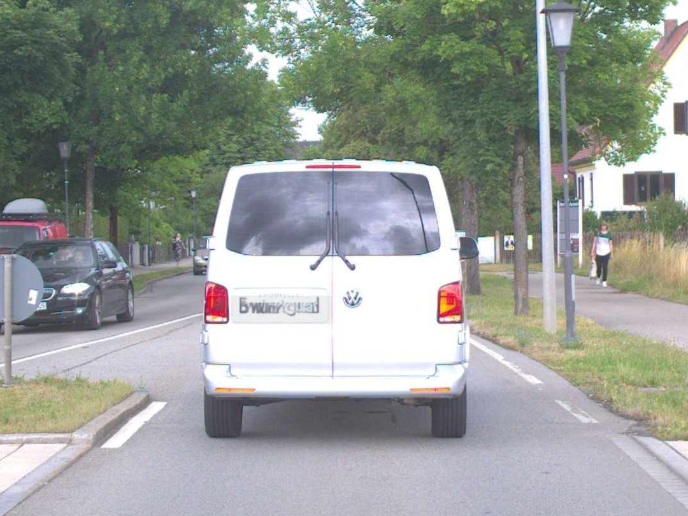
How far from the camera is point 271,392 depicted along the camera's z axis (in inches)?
565

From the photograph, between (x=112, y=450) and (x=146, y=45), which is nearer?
(x=112, y=450)

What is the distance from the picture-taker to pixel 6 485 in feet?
41.6

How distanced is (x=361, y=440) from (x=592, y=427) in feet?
6.89

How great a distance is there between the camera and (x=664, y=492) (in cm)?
1256

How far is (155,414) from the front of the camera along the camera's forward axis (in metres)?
17.6

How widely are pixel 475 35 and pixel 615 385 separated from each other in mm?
13078

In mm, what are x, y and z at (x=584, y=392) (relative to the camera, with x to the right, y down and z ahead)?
(2209, 1230, 20030)

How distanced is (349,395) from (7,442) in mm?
2388

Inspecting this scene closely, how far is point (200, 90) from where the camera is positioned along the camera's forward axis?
60.3 m

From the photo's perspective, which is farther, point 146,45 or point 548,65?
point 146,45

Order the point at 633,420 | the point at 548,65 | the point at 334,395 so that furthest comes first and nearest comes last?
the point at 548,65 → the point at 633,420 → the point at 334,395

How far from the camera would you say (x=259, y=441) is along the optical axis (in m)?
15.5

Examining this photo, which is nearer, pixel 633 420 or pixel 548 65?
pixel 633 420

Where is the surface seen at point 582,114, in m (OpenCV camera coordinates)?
(3.62, -2.16, 33.15)

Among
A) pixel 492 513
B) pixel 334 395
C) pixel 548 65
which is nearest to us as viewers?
pixel 492 513

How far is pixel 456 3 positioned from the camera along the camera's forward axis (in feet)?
108

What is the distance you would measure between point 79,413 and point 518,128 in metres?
18.3

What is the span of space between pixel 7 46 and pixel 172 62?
20.7 metres

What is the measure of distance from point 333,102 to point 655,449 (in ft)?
104

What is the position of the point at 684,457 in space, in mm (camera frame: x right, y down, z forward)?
(2227, 1296, 14254)

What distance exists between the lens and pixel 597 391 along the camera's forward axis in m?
20.2

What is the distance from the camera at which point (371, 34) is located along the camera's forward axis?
146 feet
